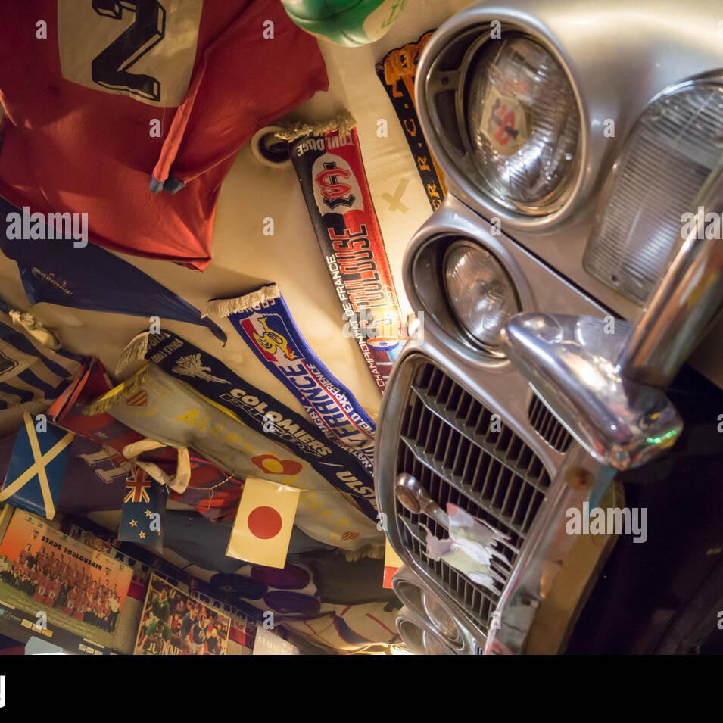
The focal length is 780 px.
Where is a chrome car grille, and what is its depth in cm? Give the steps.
Position in the image: (465, 477)
Endpoints: (433, 363), (487, 633)
Span in the image = √((487 - 433)² + (633 - 363)²) = 275 px
Actual span ≈ 34.7 cm
Distance = focal length · actual span / span in the image = 780 · 34.7 / 275 = 98.4 cm
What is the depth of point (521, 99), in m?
0.783
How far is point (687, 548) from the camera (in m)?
0.815
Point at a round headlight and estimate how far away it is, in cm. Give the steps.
Position in the image: (521, 122)
Endpoints: (509, 35), (534, 213)
Span in the image = √((534 - 509)² + (213 - 35)²) = 180 px
Actual span ≈ 18.3 cm
Distance = focal length · actual span / span in the image = 780 · 18.3 / 180 = 79.3 cm
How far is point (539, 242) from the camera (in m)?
0.824
